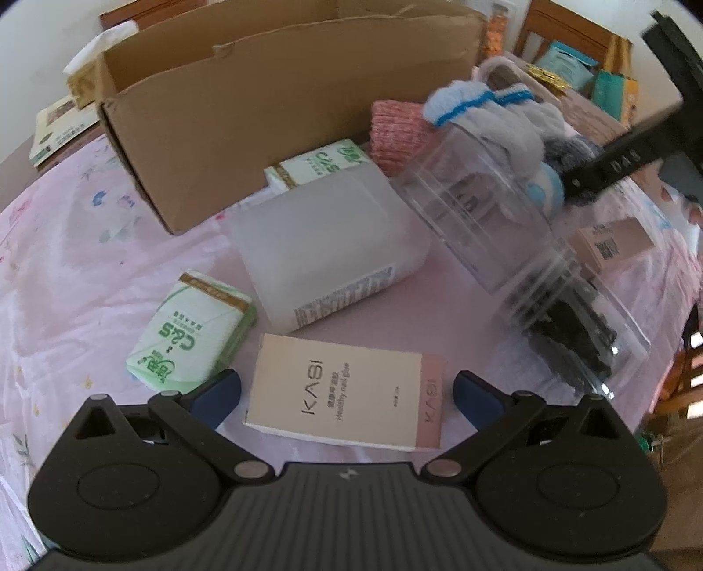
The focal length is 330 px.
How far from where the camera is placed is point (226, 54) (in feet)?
0.385

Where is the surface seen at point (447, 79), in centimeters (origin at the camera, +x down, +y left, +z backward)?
(-18.1, -8.3, -22.2)

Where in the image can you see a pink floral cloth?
[66, 264]

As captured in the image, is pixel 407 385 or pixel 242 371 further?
pixel 242 371

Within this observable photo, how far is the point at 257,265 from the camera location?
0.135 metres

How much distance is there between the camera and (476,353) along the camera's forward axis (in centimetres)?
15.7

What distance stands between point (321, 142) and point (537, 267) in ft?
0.520

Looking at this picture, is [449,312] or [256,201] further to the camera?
[256,201]

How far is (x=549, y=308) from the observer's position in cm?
13.2

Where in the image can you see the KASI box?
[347, 391]

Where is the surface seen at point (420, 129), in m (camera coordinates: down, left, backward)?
(-0.110, -0.048, -0.194)

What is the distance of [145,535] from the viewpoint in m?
0.035

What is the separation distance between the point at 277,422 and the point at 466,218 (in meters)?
0.108

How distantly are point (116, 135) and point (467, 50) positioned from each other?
0.262m

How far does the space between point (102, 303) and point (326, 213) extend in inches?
6.11

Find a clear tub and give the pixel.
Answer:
[571,334]

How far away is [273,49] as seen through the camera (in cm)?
13.0

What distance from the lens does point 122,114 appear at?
11.0 centimetres

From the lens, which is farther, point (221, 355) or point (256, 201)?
point (256, 201)

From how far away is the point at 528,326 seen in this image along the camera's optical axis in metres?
0.141
